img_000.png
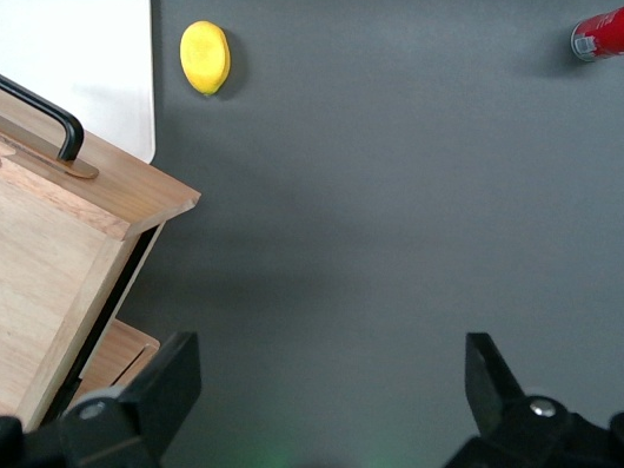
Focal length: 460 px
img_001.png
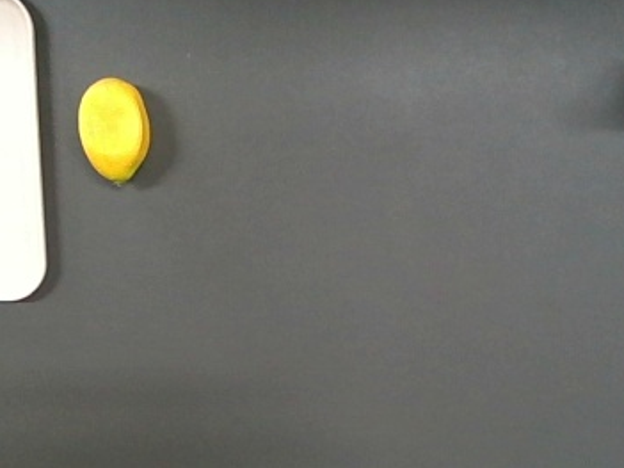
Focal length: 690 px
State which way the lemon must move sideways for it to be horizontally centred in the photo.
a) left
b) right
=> b
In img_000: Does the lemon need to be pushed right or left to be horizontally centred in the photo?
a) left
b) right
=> b
